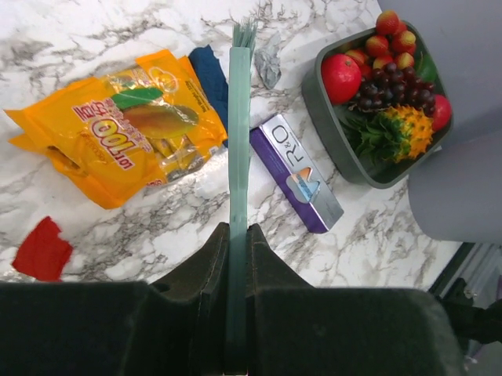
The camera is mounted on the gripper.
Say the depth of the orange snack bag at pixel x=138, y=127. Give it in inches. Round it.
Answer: around 13 inches
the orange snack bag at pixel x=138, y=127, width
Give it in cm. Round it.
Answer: around 12 centimetres
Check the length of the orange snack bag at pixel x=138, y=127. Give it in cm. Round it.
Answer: around 17 centimetres
